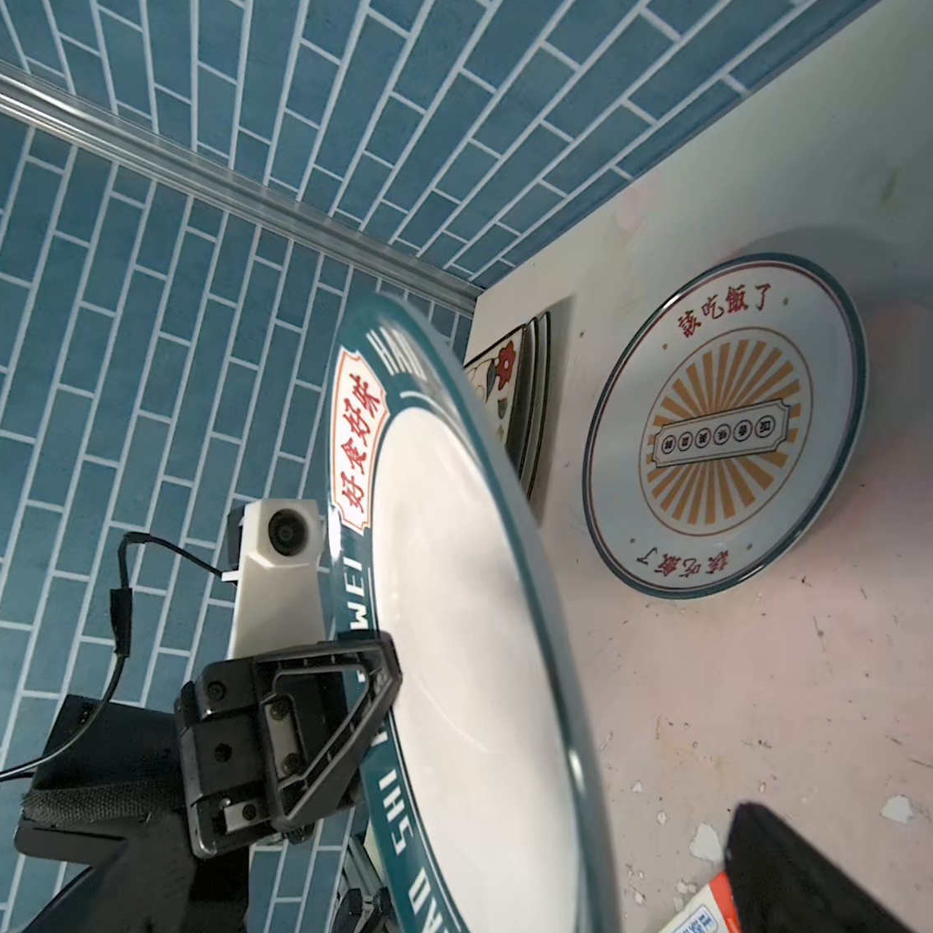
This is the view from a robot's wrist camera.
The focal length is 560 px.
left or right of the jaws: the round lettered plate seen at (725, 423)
Right.
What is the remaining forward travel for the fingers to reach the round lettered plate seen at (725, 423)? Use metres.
0.279 m.
